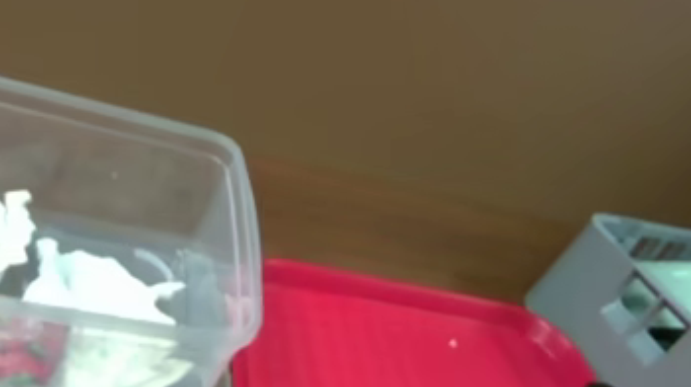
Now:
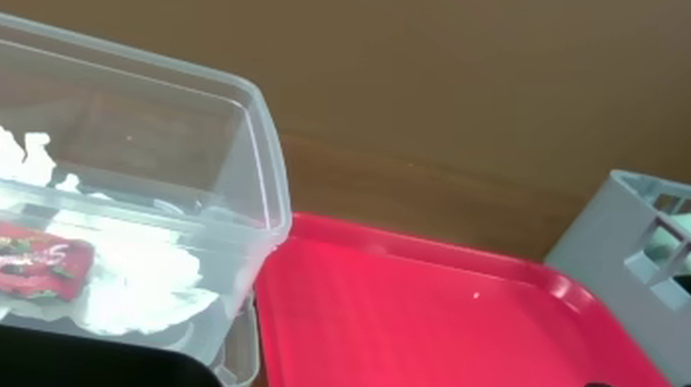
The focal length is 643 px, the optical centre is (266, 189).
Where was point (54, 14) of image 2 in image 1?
[40, 45]
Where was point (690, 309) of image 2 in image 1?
[661, 365]
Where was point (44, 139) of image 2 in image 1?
[25, 197]
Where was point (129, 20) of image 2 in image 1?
[116, 52]
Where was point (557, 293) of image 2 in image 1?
[536, 338]
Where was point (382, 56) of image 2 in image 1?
[370, 87]
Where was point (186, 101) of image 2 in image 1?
[168, 157]
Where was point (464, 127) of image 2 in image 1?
[452, 155]
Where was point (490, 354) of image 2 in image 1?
out of view
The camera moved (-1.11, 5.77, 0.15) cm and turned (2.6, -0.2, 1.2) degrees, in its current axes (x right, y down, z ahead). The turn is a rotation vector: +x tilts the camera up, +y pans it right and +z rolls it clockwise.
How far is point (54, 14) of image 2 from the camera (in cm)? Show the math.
Match in image 1: (40, 45)
Lens distortion: small
Corrected for the turn = (40, 45) rotated by (-2.6, 0.2, -1.2) degrees = (42, 80)
Disparity in y = 80 - 14 = 66 px
Pixels from centre = 80 - 189 = -109 px
Depth = (focal length * move down - pixels from centre * move ahead) / disparity = (643 * 5.77 - (-109) * 0.15) / 66 = (3710.11 - (-16.35)) / 66 = 3726.46 / 66 = 56.5 cm
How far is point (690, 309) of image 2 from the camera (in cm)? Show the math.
Match in image 1: (661, 365)
Lens distortion: small
Corrected for the turn = (661, 365) rotated by (-2.6, 0.2, -1.2) degrees = (673, 389)
Disparity in y = 389 - 309 = 80 px
Pixels from centre = 389 - 189 = 200 px
Depth = (focal length * move down - pixels from centre * move ahead) / disparity = (643 * 5.77 - 200 * 0.15) / 80 = (3710.11 - 30) / 80 = 3680.11 / 80 = 46.0 cm
